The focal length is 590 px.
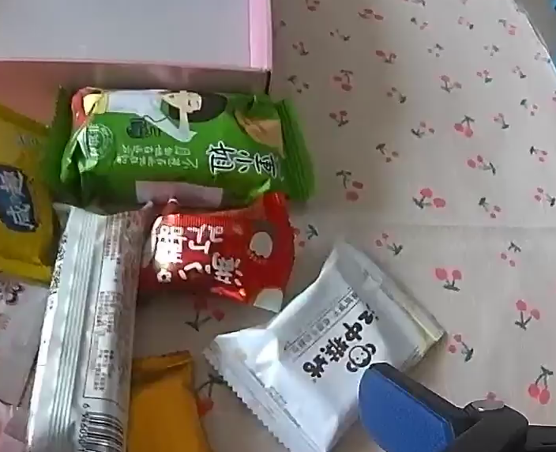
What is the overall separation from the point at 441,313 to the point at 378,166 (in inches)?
3.40

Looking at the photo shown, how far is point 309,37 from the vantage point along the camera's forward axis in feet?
1.187

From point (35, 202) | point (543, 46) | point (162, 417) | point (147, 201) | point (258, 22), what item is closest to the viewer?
point (162, 417)

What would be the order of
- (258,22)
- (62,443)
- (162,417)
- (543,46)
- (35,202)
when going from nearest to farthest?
(62,443), (162,417), (35,202), (258,22), (543,46)

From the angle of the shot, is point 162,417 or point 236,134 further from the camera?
point 236,134

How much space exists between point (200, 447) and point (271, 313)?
68 mm

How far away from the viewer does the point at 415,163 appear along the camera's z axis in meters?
0.311

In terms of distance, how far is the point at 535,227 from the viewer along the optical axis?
29.6 cm

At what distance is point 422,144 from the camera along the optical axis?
12.62 inches

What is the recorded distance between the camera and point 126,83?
0.266 meters

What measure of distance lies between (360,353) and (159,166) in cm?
11.2

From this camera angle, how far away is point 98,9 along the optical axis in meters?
0.353

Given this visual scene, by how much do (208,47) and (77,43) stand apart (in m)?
0.080

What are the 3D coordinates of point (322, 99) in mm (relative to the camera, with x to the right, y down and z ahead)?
(26, -71, 329)

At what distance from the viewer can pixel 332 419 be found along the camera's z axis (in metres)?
0.214

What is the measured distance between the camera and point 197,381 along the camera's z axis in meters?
0.226

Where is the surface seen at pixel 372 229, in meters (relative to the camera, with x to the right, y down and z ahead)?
(0.046, 0.002, 0.281)

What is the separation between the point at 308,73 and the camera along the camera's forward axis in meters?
0.341

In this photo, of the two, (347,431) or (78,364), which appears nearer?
(78,364)

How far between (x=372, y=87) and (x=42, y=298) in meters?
0.222

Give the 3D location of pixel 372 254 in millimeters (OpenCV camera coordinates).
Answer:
(44, 13, 274)

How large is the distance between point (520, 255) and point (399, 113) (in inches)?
4.21

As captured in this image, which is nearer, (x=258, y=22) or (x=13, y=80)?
(x=13, y=80)
